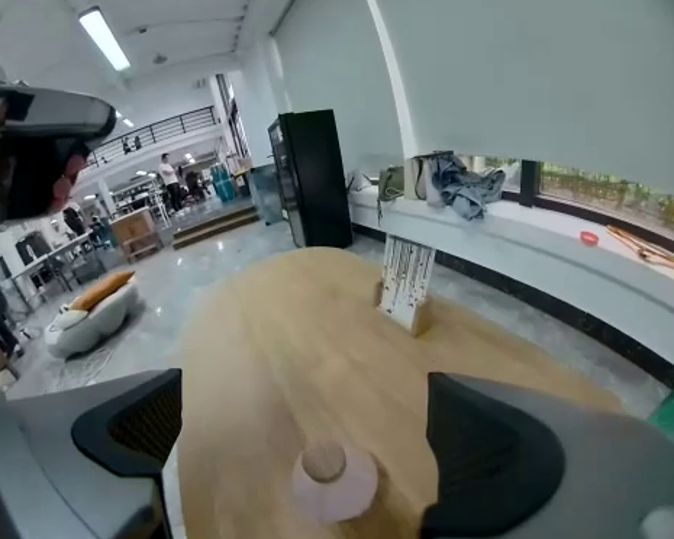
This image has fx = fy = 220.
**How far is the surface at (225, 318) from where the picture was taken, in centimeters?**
Its depth is about 44cm.

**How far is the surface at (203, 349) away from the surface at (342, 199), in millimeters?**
Just about 1495mm.

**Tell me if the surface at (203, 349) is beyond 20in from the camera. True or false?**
False.

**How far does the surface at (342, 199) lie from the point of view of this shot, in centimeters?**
That's 164cm.

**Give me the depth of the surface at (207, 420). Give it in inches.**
Roughly 9in from the viewpoint.

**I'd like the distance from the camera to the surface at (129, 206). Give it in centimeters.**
Estimated at 364cm.

